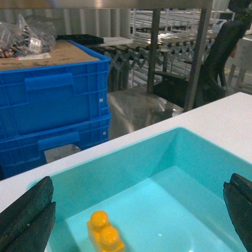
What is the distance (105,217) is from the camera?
298 millimetres

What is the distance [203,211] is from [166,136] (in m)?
0.153

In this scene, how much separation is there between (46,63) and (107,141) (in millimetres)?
276

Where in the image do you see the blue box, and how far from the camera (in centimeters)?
(176, 158), 47.2 centimeters

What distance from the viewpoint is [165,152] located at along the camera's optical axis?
446 millimetres

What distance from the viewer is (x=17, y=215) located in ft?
0.234

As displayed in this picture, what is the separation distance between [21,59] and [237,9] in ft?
4.038

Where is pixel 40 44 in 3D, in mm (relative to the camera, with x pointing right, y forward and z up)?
(-267, 661, 255)

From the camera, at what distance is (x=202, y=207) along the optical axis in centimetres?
38.4

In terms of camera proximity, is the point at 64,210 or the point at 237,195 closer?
the point at 237,195

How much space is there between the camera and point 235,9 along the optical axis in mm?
1233

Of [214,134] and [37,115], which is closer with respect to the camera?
[37,115]

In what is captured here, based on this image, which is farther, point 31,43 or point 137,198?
point 31,43

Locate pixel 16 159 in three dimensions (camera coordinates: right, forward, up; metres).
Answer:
(-0.278, 0.529, -0.085)

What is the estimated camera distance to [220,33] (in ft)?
3.982

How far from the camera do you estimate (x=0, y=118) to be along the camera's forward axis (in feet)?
1.545

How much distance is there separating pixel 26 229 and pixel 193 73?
126.4 centimetres

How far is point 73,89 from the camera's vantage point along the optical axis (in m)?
0.524
